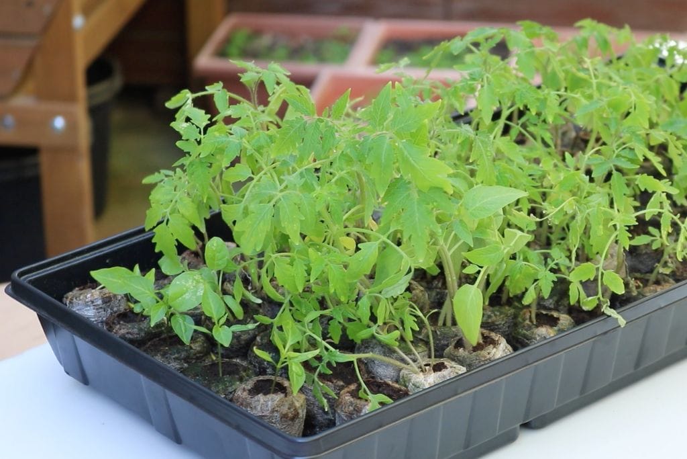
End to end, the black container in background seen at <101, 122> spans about 0.3 m.
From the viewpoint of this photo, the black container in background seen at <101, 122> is 2.8 m away.
